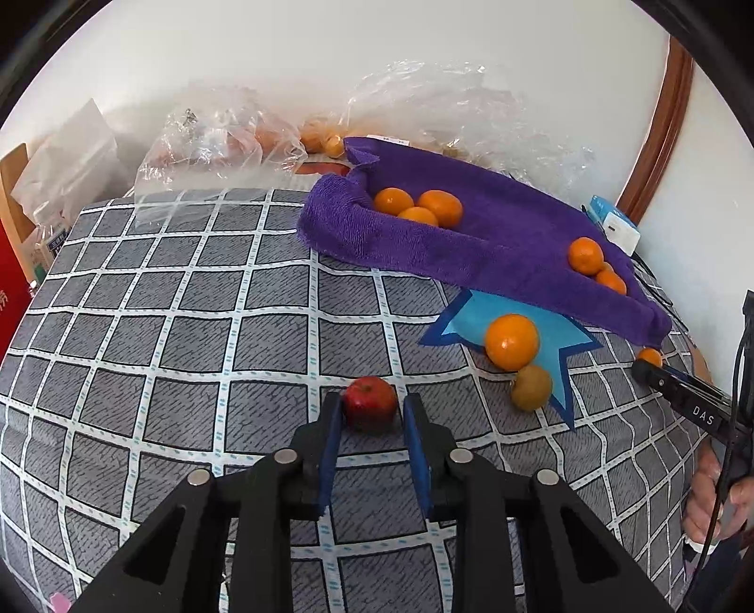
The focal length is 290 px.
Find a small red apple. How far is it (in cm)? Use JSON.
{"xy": [370, 401], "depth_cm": 11.2}
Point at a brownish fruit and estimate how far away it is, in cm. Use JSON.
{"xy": [531, 388], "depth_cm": 13.1}
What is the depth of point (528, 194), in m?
0.318
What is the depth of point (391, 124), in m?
0.331
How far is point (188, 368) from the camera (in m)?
0.120
